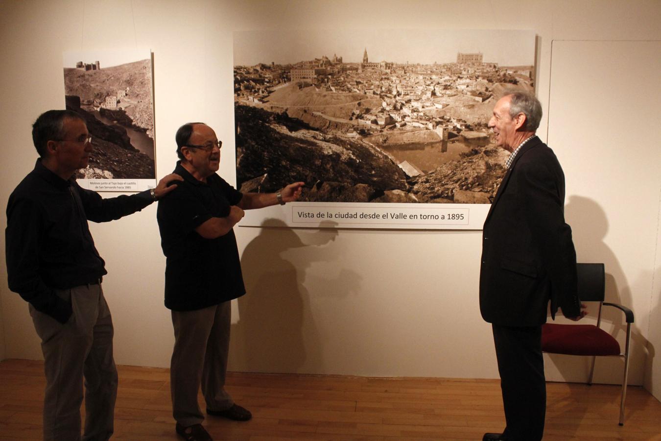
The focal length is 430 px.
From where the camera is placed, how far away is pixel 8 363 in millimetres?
3357

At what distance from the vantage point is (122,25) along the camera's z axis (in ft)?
9.98

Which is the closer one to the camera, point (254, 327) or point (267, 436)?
point (267, 436)

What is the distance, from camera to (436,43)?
111 inches

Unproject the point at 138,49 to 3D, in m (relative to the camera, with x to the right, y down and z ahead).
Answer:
(-1.35, -1.20, 3.03)

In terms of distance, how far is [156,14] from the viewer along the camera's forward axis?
9.86 feet

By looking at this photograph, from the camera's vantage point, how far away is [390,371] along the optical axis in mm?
3137

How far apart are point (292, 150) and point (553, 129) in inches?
69.2

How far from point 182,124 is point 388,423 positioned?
240 centimetres

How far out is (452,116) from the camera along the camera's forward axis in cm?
287

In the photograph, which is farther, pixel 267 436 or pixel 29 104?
pixel 29 104

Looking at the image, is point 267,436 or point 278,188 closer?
point 267,436

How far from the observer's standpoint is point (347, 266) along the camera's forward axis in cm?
309

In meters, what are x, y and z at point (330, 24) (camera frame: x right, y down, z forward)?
(0.00, -1.32, 2.92)

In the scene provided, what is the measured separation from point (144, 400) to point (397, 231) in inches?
80.2

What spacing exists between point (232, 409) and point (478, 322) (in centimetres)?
176

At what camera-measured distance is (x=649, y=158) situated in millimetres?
2855

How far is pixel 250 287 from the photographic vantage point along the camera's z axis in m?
3.17

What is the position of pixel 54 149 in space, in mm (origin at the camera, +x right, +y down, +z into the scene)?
(-1185, -304, 1852)

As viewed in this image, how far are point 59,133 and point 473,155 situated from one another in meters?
2.35

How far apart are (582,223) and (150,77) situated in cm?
316
